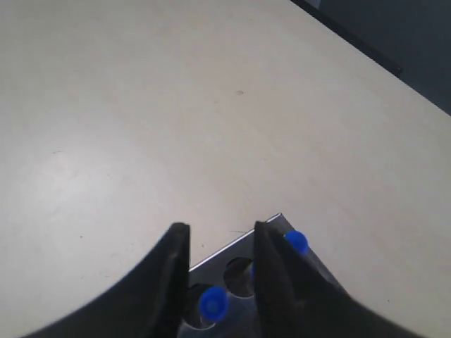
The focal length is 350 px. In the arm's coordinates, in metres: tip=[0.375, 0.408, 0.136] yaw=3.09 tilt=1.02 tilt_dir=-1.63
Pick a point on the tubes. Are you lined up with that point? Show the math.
Tubes: at (213, 303)
Spot straight below the gripper: (218, 281)
Error right in the image ≈ -0.002 m
Error up in the image ≈ -0.009 m
Image right, in the arm's axes = (cos(yaw), sin(yaw)) = (cos(3.09), sin(3.09)) = (-0.999, 0.052)
Image up, in the arm's axes = (-sin(yaw), cos(yaw)) = (-0.052, -0.999)
Move = error right × image right + error up × image up = -0.002 × (-0.999, 0.052) + (-0.009) × (-0.052, -0.999) = (0.002, 0.009) m
Target = tip + move = (0.375, 0.408) + (0.002, 0.009) = (0.377, 0.417) m
Length of the move = √(0.002² + 0.009²) = 0.009 m
Lined up (within 0.02 m)? 0.009 < 0.02, so yes
